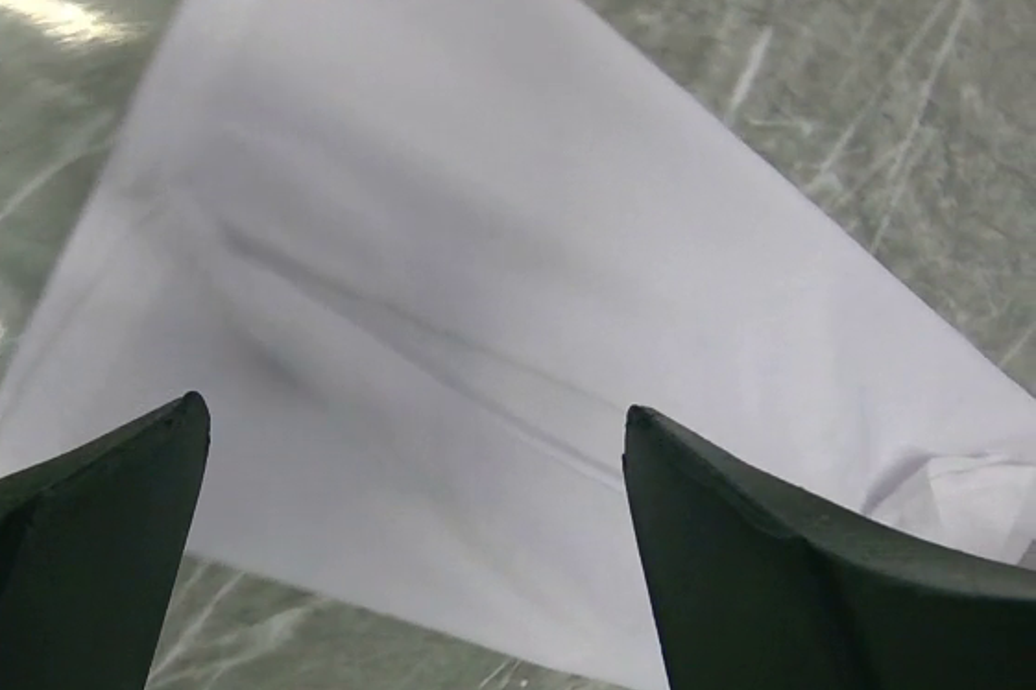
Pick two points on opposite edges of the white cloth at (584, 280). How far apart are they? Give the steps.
Real size ≈ 22.3 cm
Edges: (423, 622), (676, 86)
Size in pixels = √((676 − 423)² + (622 − 86)²) = 593 px
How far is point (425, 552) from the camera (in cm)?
27.5
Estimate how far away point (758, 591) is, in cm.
8.5
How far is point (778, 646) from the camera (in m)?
0.080
